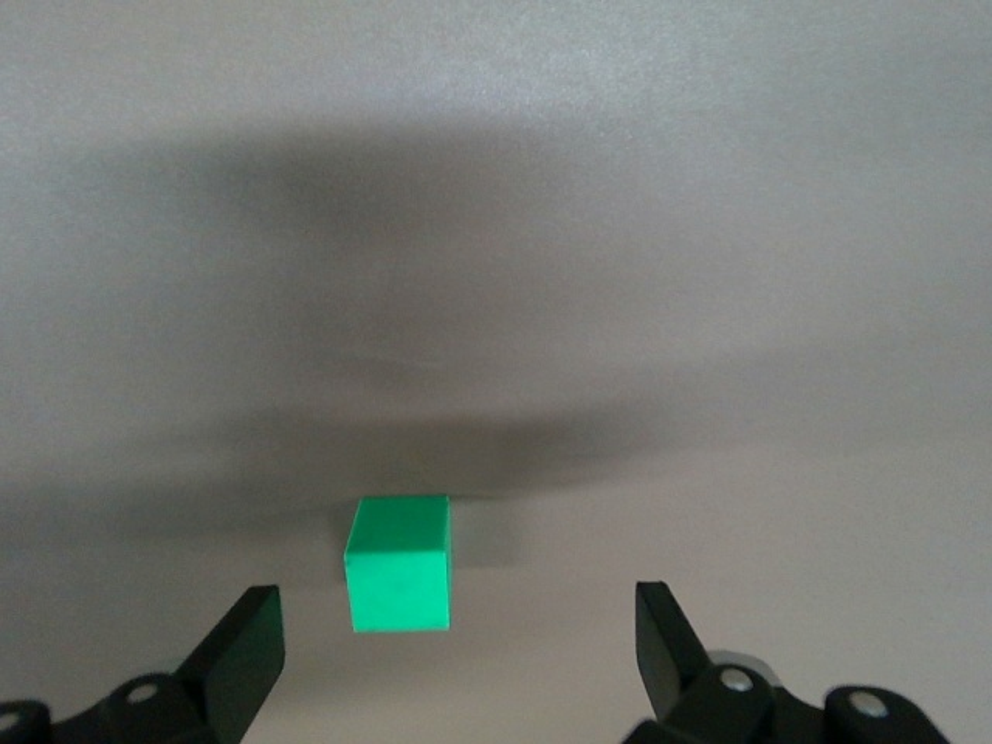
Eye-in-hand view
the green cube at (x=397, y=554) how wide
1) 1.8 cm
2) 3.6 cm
2) 3.6 cm

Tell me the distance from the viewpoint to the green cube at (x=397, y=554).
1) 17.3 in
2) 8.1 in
2) 8.1 in

